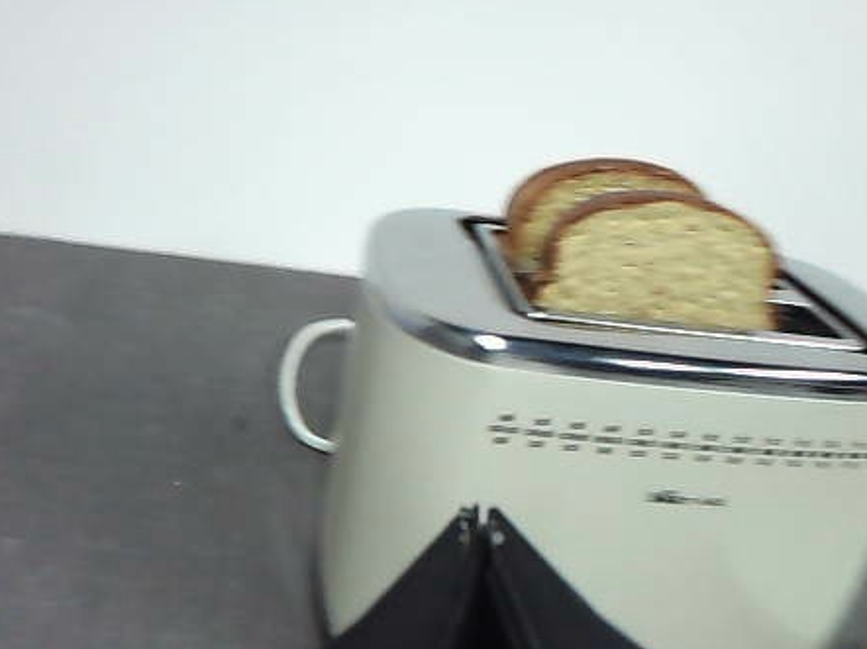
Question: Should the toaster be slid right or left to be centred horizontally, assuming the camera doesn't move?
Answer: Left

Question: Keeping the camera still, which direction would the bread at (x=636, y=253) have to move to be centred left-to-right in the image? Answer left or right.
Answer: Left

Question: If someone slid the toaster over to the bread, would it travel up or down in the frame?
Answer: Up

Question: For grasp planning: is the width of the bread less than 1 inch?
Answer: No

